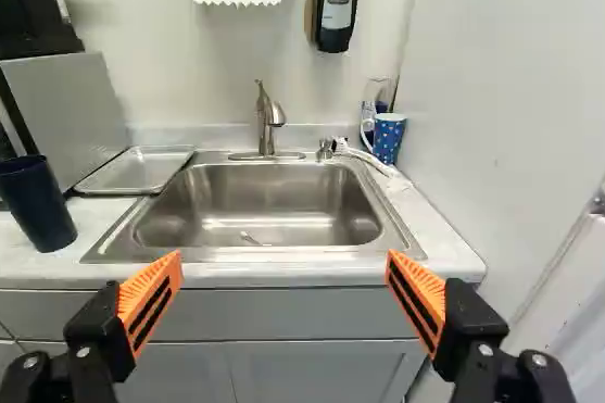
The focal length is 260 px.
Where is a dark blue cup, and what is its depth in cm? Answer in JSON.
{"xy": [33, 204], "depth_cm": 41.2}
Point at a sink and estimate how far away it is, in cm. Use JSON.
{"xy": [261, 204], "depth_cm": 83.0}
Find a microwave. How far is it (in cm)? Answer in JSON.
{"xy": [64, 111], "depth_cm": 60.5}
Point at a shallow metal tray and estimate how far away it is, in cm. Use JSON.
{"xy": [135, 171], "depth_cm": 74.9}
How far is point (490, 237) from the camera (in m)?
0.41
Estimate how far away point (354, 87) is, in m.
0.82
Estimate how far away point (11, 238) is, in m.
0.50
